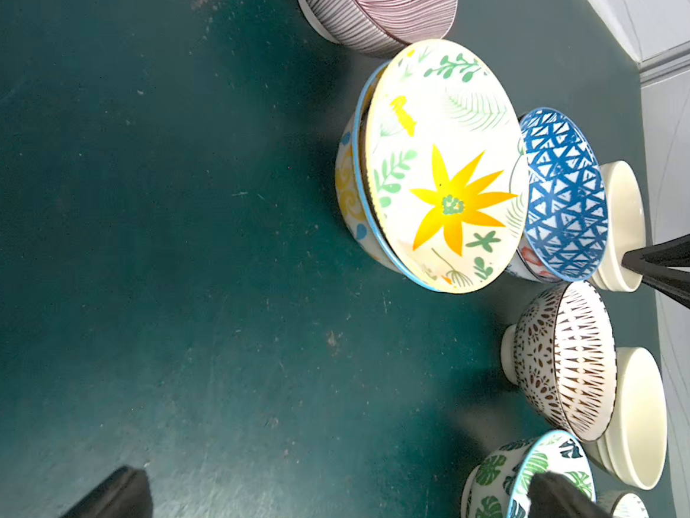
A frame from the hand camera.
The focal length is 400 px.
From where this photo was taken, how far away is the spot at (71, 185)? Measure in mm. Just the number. 154
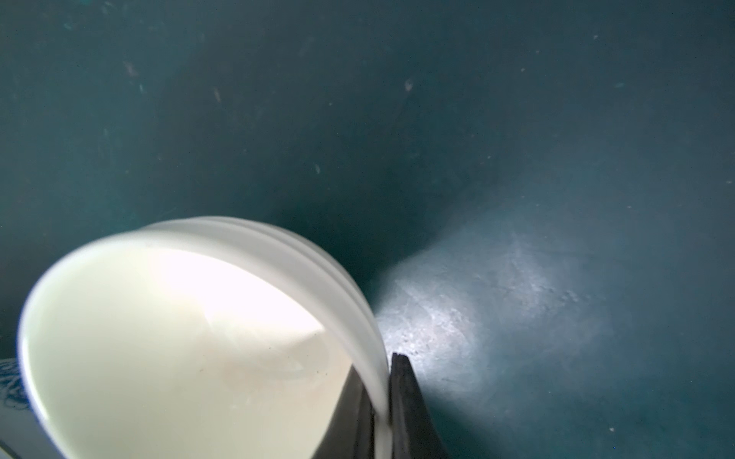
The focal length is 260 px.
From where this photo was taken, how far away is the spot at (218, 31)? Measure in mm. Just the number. 111
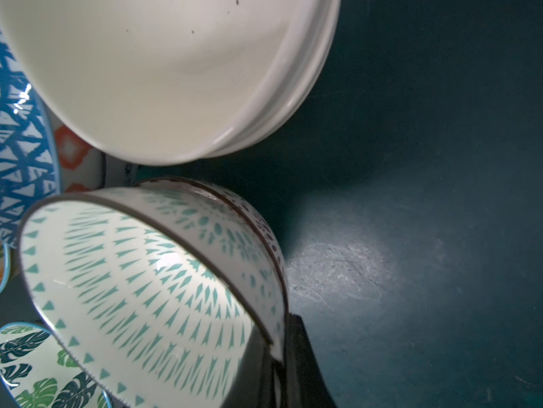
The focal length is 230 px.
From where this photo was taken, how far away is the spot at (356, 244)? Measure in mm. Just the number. 153
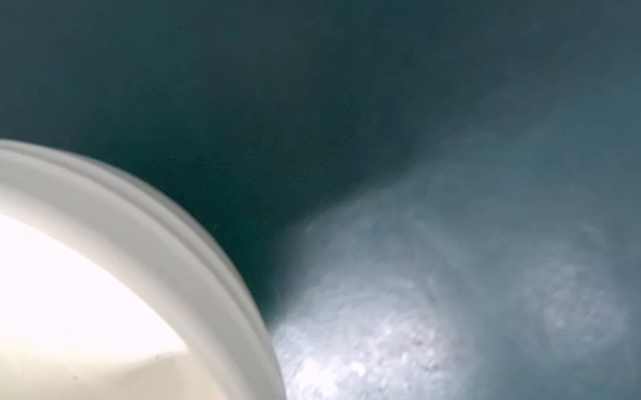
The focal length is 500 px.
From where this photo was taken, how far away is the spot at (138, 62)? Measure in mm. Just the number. 120
